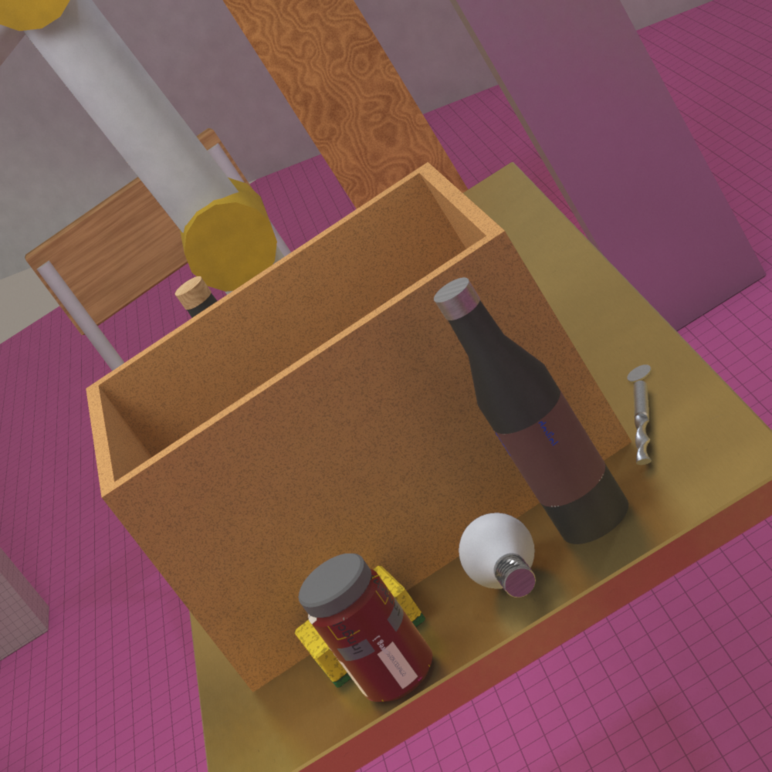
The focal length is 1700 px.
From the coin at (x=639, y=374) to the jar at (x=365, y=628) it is 0.4 meters.
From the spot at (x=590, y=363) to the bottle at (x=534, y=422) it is 0.3 meters.
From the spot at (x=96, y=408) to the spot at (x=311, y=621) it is 0.3 meters.
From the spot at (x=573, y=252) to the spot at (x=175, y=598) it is 2.1 meters.
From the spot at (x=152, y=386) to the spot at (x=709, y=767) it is 1.1 meters.
